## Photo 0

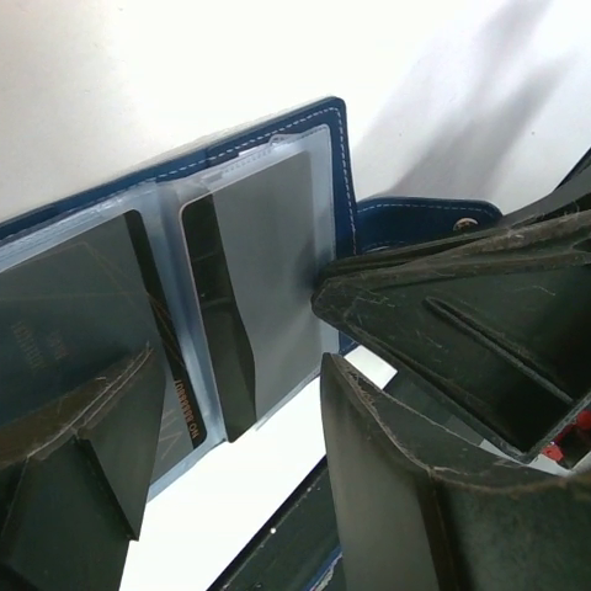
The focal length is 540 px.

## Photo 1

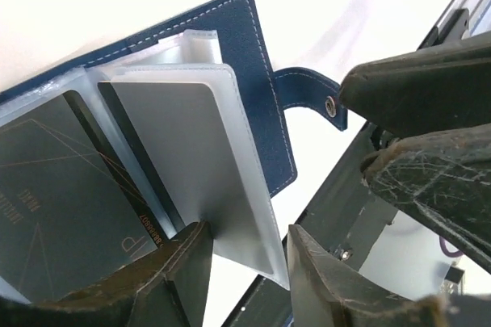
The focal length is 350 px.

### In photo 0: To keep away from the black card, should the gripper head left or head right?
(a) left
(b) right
b

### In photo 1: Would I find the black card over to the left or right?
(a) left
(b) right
a

